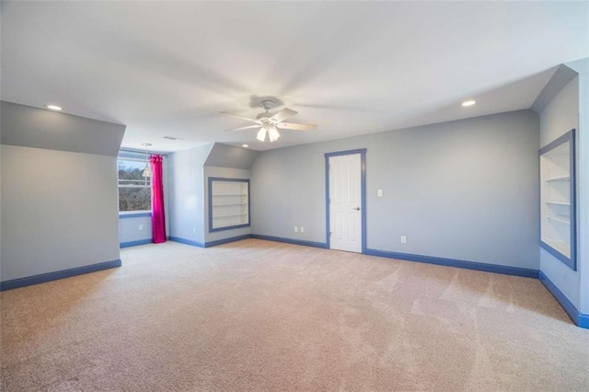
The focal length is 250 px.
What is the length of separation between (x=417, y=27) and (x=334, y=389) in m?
2.60

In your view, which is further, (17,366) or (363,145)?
(363,145)

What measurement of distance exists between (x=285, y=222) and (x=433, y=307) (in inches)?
160

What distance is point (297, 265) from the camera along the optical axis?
4406mm

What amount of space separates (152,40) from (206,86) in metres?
0.82

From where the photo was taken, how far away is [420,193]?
4484 millimetres

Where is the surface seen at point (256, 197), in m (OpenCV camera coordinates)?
(-1.08, 0.04, 6.97)

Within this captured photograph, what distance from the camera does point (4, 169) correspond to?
3441 millimetres

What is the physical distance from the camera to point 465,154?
4.04 metres

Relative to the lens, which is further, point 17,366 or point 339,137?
point 339,137

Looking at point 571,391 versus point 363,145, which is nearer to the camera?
point 571,391

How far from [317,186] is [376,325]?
366 centimetres

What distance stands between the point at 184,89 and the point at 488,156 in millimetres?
4461

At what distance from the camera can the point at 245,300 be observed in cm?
301

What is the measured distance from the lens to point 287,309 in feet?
9.07

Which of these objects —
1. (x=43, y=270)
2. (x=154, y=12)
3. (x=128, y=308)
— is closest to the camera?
(x=154, y=12)

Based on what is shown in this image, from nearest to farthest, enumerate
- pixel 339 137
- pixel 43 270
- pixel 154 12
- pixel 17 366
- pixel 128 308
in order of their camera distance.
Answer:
pixel 154 12 < pixel 17 366 < pixel 128 308 < pixel 43 270 < pixel 339 137

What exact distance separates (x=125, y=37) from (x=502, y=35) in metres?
2.87

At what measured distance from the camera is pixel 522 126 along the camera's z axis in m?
3.62

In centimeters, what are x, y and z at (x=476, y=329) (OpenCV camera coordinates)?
(171, 126, 232)

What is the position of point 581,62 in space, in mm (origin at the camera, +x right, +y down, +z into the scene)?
(2652, -1239, 2273)

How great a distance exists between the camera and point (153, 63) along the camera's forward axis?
222 centimetres

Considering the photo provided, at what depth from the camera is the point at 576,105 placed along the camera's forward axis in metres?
2.35
